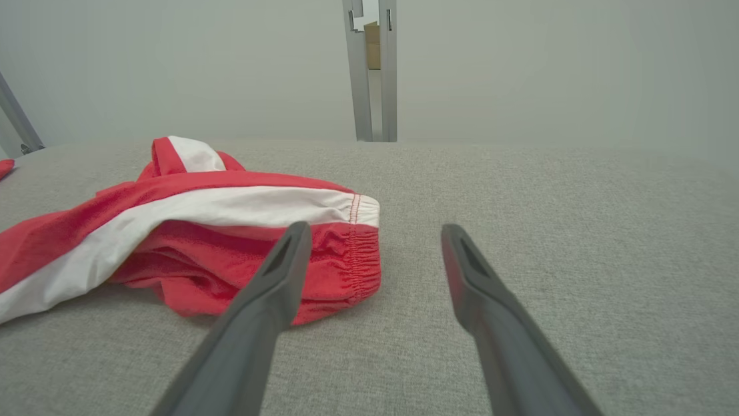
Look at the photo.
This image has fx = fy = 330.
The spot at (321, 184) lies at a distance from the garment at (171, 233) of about 9.2cm.
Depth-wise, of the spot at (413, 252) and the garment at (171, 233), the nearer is the garment at (171, 233).
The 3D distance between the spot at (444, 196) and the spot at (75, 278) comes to 28.7cm.
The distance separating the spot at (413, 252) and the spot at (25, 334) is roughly 27.5cm.
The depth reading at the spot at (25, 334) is 20.9cm.
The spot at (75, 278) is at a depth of 20.6cm.
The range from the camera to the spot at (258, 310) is 7.5cm.
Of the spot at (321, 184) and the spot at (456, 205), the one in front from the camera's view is the spot at (321, 184).
